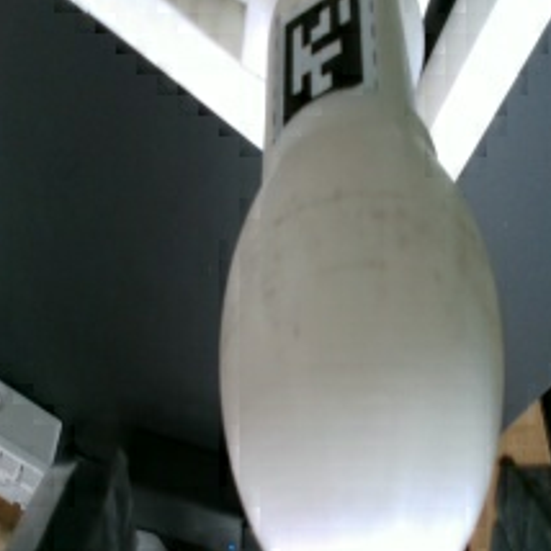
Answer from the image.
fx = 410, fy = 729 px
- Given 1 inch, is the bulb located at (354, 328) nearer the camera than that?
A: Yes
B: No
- B
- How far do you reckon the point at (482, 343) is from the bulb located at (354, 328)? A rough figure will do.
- 1 inch
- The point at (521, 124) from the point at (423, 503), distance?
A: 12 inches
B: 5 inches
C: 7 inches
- C
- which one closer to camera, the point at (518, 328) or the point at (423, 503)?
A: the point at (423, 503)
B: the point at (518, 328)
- A
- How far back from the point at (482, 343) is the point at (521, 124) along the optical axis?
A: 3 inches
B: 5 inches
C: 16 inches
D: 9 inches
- B
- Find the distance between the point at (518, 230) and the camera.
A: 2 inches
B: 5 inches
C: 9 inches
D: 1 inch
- C
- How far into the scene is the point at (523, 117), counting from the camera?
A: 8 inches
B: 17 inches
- A
